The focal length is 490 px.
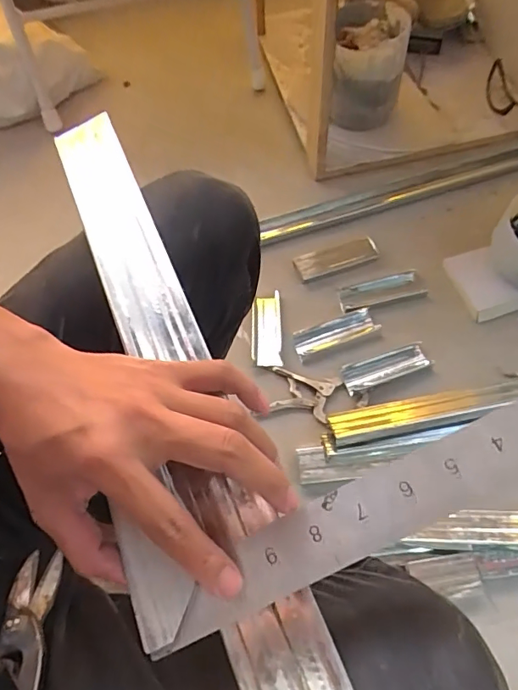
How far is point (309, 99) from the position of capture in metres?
1.11

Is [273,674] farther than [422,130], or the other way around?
[422,130]

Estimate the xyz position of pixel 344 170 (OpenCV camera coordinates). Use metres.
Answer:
(0.164, -0.333, 0.947)

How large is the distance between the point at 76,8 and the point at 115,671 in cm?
133.8

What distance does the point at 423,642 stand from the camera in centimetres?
24.2

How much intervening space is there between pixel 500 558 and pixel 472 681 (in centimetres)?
42.2

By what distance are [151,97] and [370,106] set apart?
0.64 metres

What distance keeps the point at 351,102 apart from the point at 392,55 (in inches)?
3.78

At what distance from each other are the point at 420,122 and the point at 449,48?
222mm

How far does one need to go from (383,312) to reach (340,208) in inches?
9.30

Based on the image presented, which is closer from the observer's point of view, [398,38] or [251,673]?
[251,673]

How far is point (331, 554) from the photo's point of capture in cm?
24.5

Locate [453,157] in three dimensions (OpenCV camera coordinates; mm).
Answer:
(368, -354, 930)

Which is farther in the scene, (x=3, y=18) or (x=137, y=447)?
(x=3, y=18)

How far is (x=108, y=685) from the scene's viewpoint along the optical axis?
0.924 ft

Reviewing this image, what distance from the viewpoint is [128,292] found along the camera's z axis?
16.65 inches

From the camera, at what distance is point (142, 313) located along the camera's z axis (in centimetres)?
42.8

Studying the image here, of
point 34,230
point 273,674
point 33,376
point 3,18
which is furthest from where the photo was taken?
point 34,230

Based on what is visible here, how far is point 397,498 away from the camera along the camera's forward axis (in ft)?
0.81

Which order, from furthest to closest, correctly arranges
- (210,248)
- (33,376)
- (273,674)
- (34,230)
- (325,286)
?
(34,230), (325,286), (210,248), (33,376), (273,674)

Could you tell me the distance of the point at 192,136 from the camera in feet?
4.47

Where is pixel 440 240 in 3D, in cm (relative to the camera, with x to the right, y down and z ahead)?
(32.0, -18.4, 86.7)

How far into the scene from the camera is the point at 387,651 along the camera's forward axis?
0.794 feet
